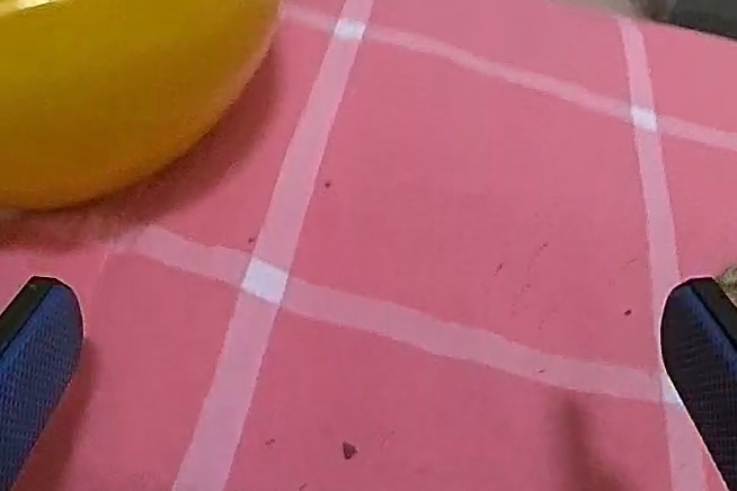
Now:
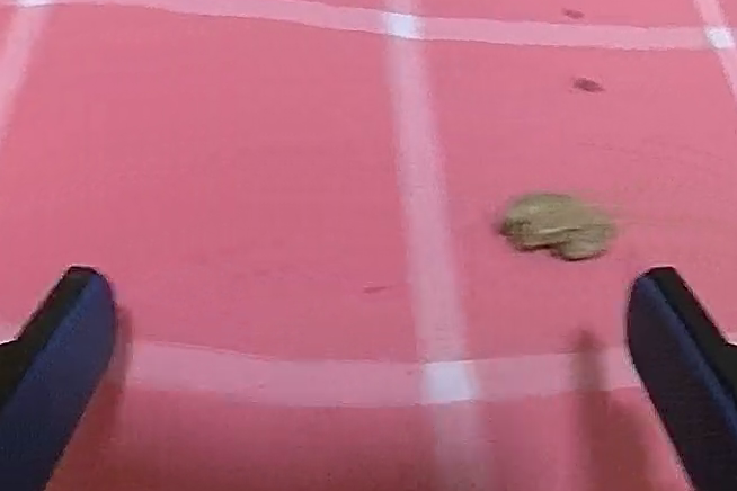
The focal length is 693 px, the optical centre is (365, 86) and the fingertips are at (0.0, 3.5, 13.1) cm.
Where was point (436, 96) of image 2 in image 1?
[669, 176]
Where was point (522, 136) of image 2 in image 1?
[731, 219]
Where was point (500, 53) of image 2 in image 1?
[714, 153]
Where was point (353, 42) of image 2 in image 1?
[607, 123]
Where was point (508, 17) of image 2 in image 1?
[720, 126]
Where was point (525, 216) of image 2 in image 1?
[736, 279]
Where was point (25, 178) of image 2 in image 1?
[352, 176]
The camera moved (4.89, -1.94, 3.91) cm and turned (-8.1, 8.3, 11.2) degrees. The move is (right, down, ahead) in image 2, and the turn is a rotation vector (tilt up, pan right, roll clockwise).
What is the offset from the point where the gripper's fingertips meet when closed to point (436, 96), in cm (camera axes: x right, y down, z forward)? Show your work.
Match in image 1: (669, 176)
Lens distortion: too large to triangulate
Depth by eye ≈ 17.6 cm
Right of the camera = (x - centre x) × depth / focal length = (436 - 365) × 17.6 / 693 = 1.8 cm
Down from the camera = (y - centre y) × depth / focal length = (96 - 86) × 17.6 / 693 = 0.3 cm
Offset = (right, down, depth) - fingertips = (1.8, 0.3, 17.6) - (0.0, 3.5, 13.1) = (1.8, -3.2, 4.5) cm
Between the fingers? no
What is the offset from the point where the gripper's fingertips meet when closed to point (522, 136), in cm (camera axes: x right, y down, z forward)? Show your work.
Match in image 1: (731, 219)
Lens distortion: too large to triangulate
Depth by eye ≈ 16.9 cm
Right of the camera = (x - centre x) × depth / focal length = (522 - 365) × 16.9 / 693 = 3.8 cm
Down from the camera = (y - centre y) × depth / focal length = (136 - 86) × 16.9 / 693 = 1.2 cm
Offset = (right, down, depth) - fingertips = (3.8, 1.2, 16.9) - (0.0, 3.5, 13.1) = (3.8, -2.3, 3.8) cm
Between the fingers? no
